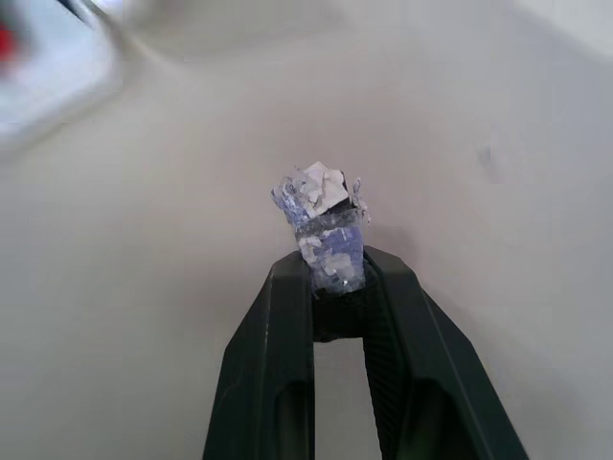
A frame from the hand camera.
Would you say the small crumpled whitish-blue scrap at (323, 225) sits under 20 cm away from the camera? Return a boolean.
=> true
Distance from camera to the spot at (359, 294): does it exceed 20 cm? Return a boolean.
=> false
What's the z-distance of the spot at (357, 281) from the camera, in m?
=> 0.082 m
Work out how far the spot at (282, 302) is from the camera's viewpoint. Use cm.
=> 6.8 cm
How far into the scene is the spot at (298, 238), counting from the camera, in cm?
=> 8.5 cm
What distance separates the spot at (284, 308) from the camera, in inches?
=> 2.6 in
